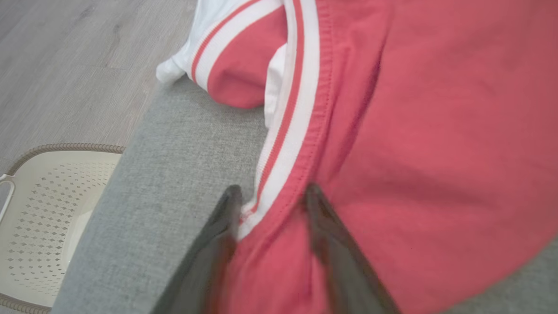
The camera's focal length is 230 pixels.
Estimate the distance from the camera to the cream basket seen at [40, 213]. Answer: about 37.5 centimeters
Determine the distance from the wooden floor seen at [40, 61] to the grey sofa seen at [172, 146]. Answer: about 92.0 centimeters
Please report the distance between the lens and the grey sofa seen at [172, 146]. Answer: about 12.1 centimeters
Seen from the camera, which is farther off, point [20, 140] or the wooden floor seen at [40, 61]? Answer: the wooden floor seen at [40, 61]
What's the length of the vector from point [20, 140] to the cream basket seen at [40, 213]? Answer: about 34.7 centimeters
